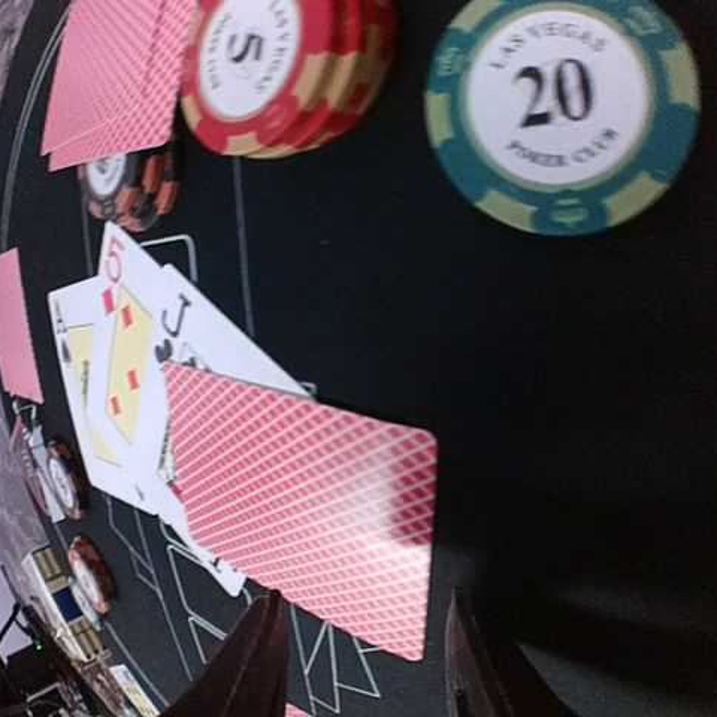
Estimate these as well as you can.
On the wrist cam picture, the red-backed card at x=311, y=493 is away from where the fingers aim, vertically, by 0.9 centimeters up.
Laterally, the red-backed card at x=311, y=493 lies away from the gripper tips by 1.3 centimeters to the left.
Projected onto the approach axis, the distance from the fingertips to the red-backed card at x=311, y=493 comes to 2.9 centimeters.
